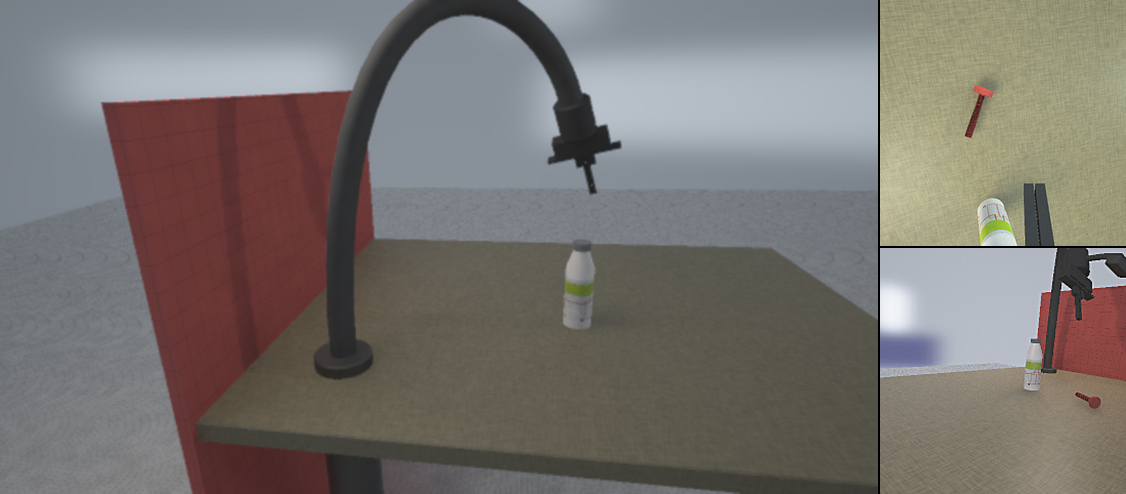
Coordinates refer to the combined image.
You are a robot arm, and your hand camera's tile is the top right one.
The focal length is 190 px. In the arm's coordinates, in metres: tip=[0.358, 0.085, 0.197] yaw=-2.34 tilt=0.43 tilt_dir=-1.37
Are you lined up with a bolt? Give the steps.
Bolt: pixel (976, 111)
Where the gripper would land: (992, 130)
Offset right in the image ≈ -0.025 m
Offset up in the image ≈ 0.033 m
Image right, in the arm's axes = (cos(yaw), sin(yaw)) = (cos(-2.34), sin(-2.34)) = (-0.696, -0.718)
Image up, in the arm's axes = (-sin(yaw), cos(yaw)) = (0.718, -0.696)
Move = offset right × image right + offset up × image up = -0.025 × (-0.696, -0.718) + 0.033 × (0.718, -0.696) = (0.041, -0.005) m
Goal = tip + move = (0.358, 0.085) + (0.041, -0.005) = (0.399, 0.080) m
Distance to move = √(0.041² + (-0.005)²) = 0.041 m
Lined up (within 0.02 m)? 0.041 ≥ 0.02, so no
